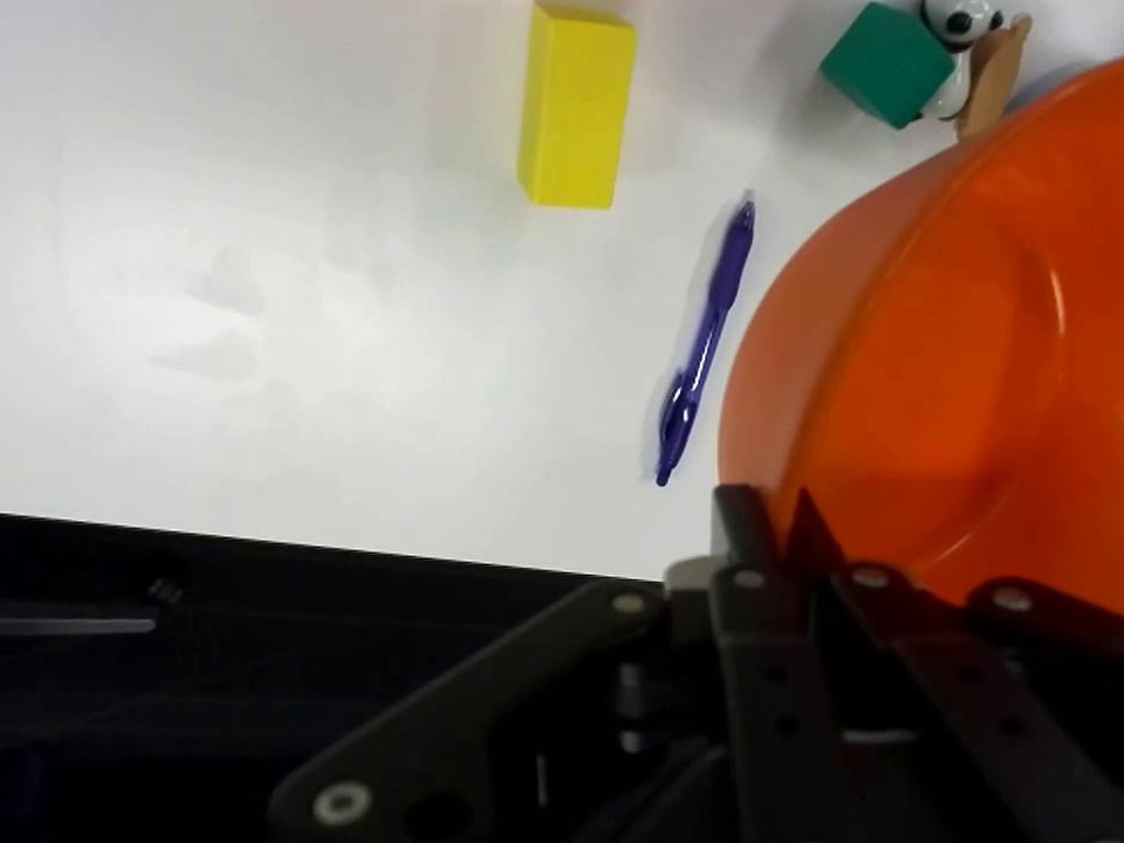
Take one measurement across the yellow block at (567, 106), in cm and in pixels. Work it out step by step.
Real size ≈ 3.4 cm
Endpoints: (525, 102), (624, 112)
Size in pixels = √((624 − 525)² + (112 − 102)²) = 100 px
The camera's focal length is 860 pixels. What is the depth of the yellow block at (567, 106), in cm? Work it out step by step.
Depth = focal length × real size / size in pixels = 860 × 3.4 / 100 = 29.2 cm
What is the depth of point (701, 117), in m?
0.327
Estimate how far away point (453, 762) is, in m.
0.090
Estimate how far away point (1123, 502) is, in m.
0.228
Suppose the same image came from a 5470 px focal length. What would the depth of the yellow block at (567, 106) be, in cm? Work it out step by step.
Depth = focal length × real size / size in pixels = 5470 × 3.4 / 100 = 186.0 cm
